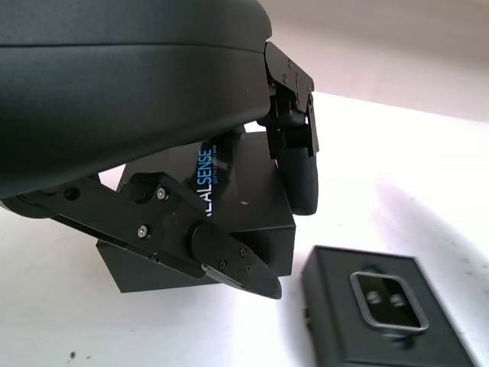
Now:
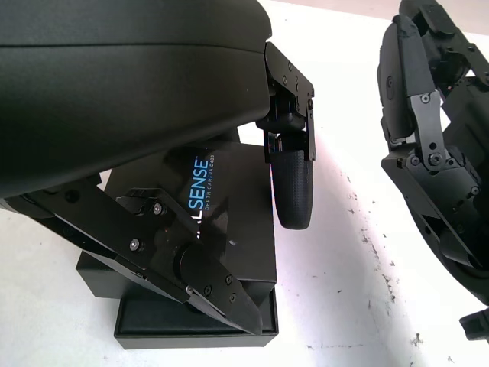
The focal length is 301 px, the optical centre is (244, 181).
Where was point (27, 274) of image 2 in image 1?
[210, 312]
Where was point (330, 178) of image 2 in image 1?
[430, 233]
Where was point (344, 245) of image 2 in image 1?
[467, 294]
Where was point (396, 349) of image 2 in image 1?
out of view
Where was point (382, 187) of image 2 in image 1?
[479, 242]
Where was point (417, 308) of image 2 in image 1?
out of view
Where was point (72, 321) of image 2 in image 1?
[260, 356]
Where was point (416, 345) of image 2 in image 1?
out of view
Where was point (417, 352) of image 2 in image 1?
out of view
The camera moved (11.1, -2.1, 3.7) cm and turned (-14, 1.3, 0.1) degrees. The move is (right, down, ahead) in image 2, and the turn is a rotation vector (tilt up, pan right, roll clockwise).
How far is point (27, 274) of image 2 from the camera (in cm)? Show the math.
Match in image 1: (210, 312)
Lens distortion: small
With the camera's turn undone = (210, 312) rotated by (14, -1.3, -0.1) degrees = (206, 232)
Shift in x = 206 - 27 = 179 px
Pixels from centre = 206 - 244 = -38 px
Depth = (focal length * move right - pixels from centre * move ahead) / shift = (301 * 11.1 - (-38) * 3.7) / 179 = (3341.1 - (-140.6)) / 179 = 3481.7 / 179 = 19.5 cm
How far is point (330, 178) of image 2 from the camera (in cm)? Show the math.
Match in image 1: (430, 233)
Lens distortion: small
With the camera's turn undone = (430, 233) rotated by (14, -1.3, -0.1) degrees = (419, 158)
Shift in x = 419 - 330 = 89 px
Pixels from centre = 419 - 244 = 175 px
Depth = (focal length * move right - pixels from centre * move ahead) / shift = (301 * 11.1 - 175 * 3.7) / 89 = (3341.1 - 647.5) / 89 = 2693.6 / 89 = 30.3 cm
